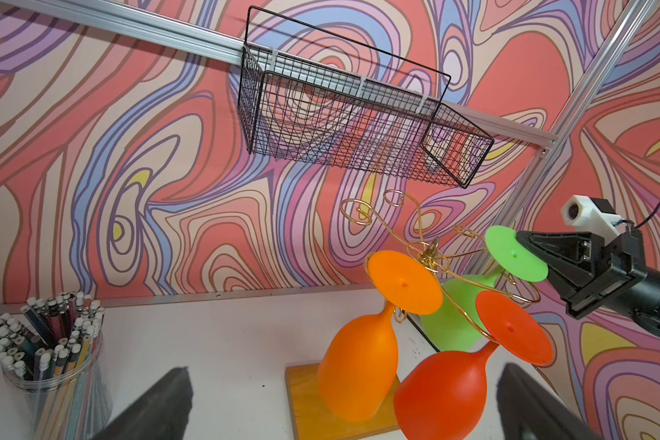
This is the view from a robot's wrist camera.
The pencil cup at pixel (x=63, y=406) sits 0.426 metres from the gripper's fingertips.
